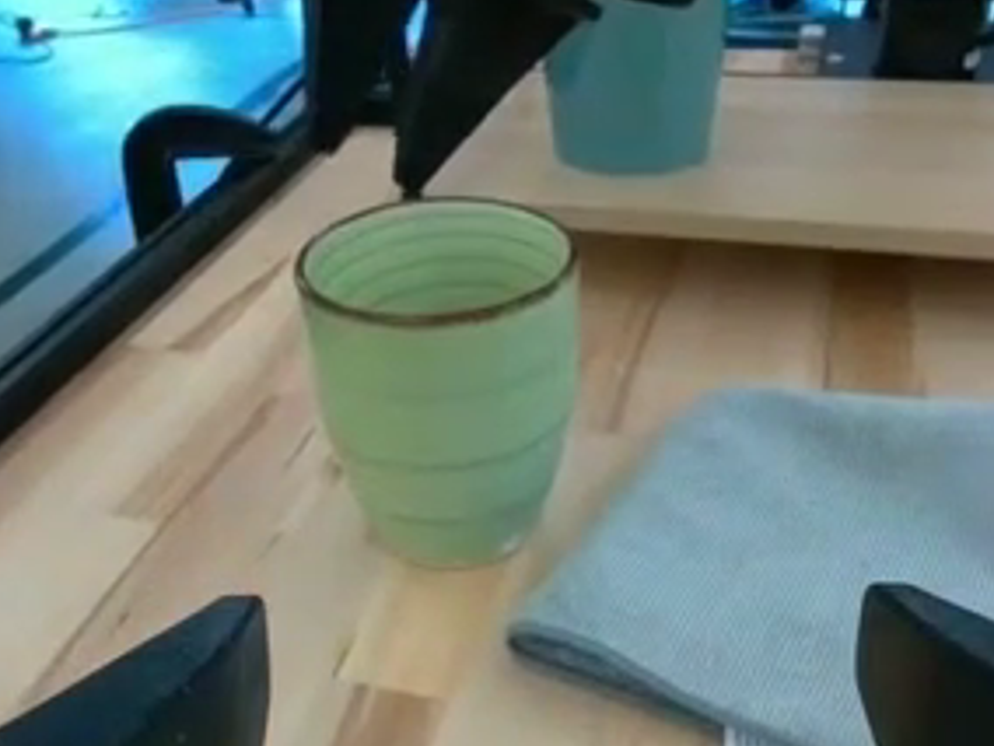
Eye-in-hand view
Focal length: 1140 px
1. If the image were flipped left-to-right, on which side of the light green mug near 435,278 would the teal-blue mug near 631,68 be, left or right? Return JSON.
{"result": "left"}
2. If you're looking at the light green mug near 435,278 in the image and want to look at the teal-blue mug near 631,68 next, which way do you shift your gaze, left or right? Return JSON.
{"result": "right"}
